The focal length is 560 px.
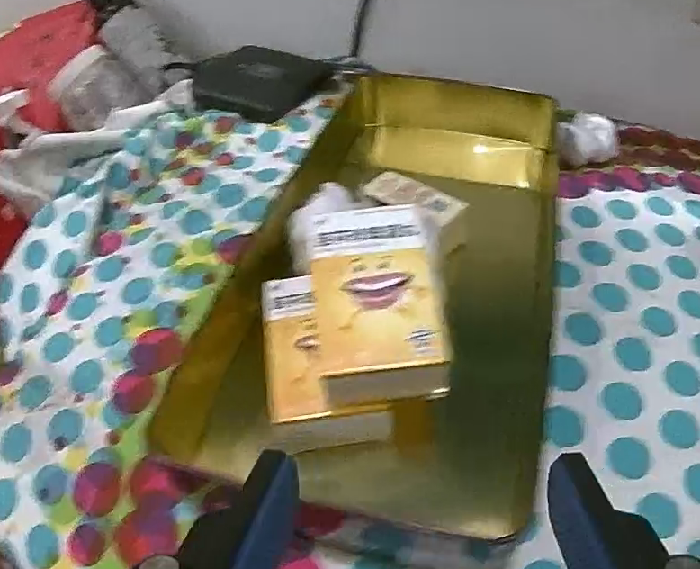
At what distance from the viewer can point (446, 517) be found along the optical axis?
0.746 ft

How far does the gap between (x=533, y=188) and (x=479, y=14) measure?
18.9cm

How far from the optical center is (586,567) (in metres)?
0.08

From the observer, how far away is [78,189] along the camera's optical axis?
40.7 cm

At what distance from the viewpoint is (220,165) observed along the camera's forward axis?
1.431 ft

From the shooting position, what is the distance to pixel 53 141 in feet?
1.39

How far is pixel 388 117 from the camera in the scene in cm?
43.9

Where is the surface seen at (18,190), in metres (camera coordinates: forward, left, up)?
(0.414, 0.290, 0.083)

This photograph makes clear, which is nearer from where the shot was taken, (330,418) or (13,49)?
(330,418)

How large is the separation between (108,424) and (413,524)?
0.600 feet

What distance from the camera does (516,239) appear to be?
1.142 ft

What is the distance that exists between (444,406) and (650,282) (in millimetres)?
168

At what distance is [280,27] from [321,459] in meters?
0.45

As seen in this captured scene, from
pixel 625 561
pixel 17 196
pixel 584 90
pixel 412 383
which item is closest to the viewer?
pixel 625 561

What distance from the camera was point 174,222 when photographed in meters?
0.38

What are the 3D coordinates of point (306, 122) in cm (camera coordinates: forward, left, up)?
(46.7, 4.0, 14.0)

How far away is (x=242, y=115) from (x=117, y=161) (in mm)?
118

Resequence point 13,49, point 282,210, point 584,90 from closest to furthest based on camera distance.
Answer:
point 282,210
point 584,90
point 13,49

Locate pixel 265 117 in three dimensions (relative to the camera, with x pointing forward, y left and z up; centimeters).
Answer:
(46.8, 7.6, 14.6)

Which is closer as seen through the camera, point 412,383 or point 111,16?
point 412,383

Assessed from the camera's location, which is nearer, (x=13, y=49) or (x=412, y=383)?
(x=412, y=383)

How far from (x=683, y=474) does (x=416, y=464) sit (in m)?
0.14

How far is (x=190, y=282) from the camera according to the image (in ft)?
1.13
